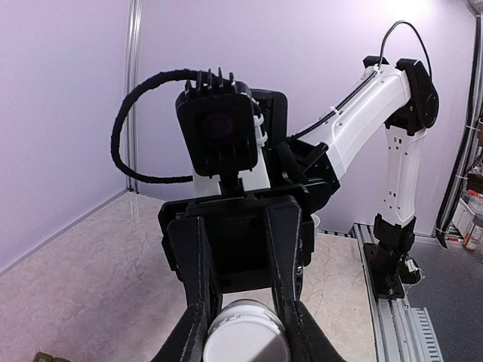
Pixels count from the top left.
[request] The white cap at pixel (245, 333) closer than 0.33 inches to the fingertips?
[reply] no
